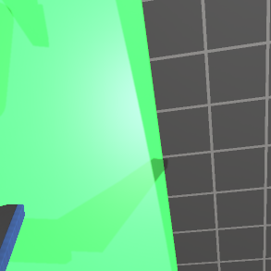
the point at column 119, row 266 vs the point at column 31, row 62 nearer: the point at column 31, row 62
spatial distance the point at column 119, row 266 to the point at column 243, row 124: 10.7 centimetres
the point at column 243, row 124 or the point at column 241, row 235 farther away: the point at column 241, row 235
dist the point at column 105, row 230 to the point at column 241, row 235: 7.0 centimetres
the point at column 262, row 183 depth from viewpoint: 17.0 centimetres
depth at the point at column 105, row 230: 18.7 centimetres
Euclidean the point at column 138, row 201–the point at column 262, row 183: 6.0 centimetres
